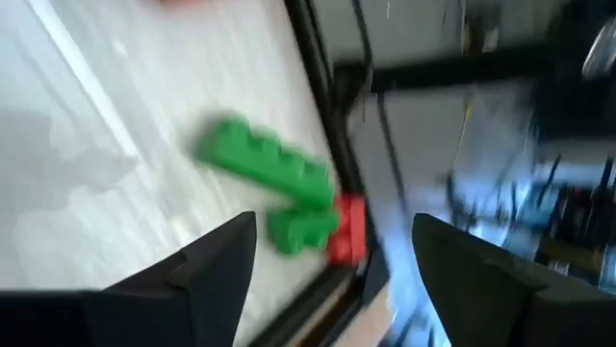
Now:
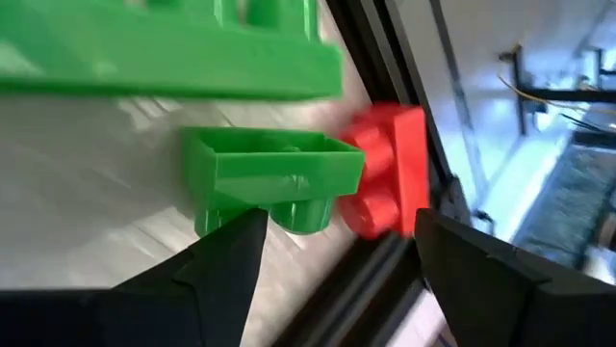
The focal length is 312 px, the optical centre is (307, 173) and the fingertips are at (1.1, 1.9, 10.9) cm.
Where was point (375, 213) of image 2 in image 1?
[339, 249]
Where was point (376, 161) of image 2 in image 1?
[342, 221]
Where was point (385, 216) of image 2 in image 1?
[344, 251]
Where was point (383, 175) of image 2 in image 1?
[344, 230]
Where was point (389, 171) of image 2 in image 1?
[346, 228]
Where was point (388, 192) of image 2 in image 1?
[345, 239]
